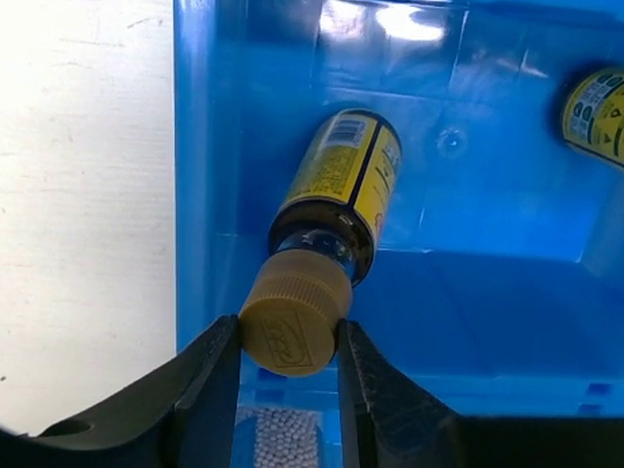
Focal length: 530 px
<question>Estimate depth: pixel <46, 169>.</question>
<answer>27.6 cm.</answer>
<question>farther from camera: pixel <321, 287> or the gripped yellow bottle seen at <339, 185>?</question>
<answer>The gripped yellow bottle seen at <339, 185>.</answer>
<question>Pixel <298, 7>: less than 60 cm from camera? Yes or no?</question>
<answer>Yes.</answer>
<question>From the camera's viewpoint, is pixel <88, 438> closer in than pixel <255, 115>? Yes or no?</question>
<answer>Yes.</answer>
